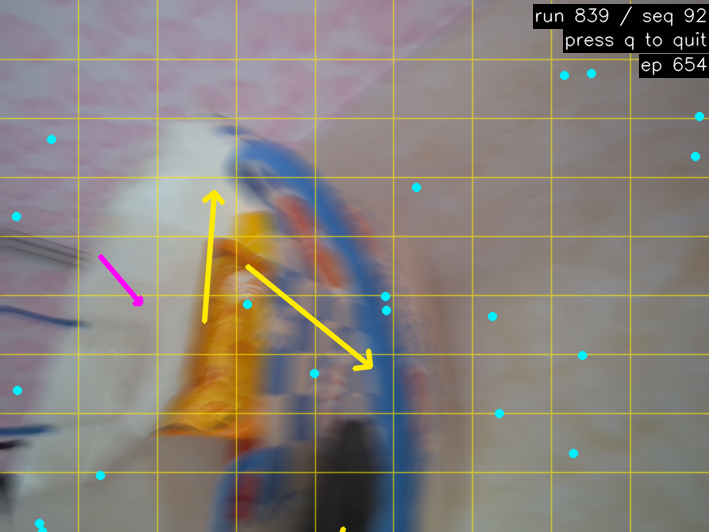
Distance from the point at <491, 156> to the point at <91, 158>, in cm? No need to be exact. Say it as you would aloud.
seventy-one centimetres
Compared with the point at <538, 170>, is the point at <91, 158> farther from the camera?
yes
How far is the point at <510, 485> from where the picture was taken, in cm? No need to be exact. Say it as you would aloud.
twenty-five centimetres
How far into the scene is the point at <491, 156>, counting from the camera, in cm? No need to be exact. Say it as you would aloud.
thirty-six centimetres
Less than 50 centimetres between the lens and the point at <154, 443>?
yes
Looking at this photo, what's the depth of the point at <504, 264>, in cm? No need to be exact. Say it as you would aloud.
thirty-one centimetres
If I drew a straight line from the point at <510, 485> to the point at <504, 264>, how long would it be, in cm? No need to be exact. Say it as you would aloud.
nineteen centimetres
